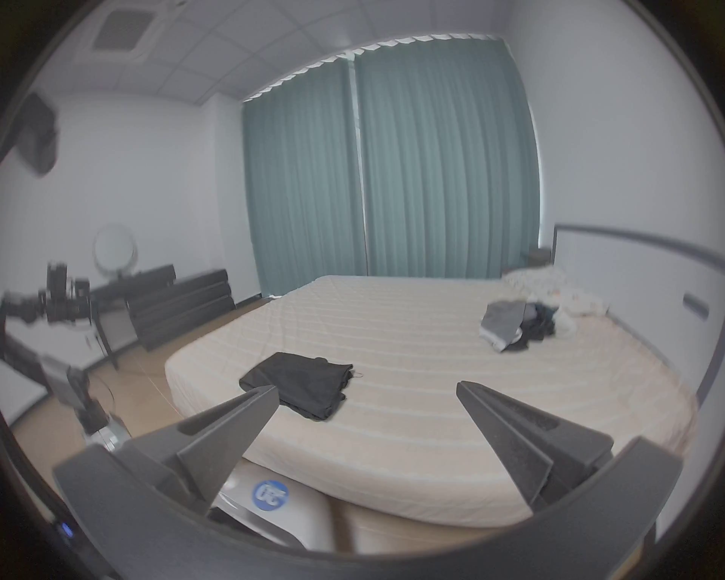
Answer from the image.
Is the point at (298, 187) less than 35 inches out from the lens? no
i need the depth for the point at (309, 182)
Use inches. 77.2 inches
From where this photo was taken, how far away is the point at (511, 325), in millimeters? 590 millimeters
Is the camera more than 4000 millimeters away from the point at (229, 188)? no
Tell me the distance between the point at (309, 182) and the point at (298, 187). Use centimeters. 15.6 centimeters
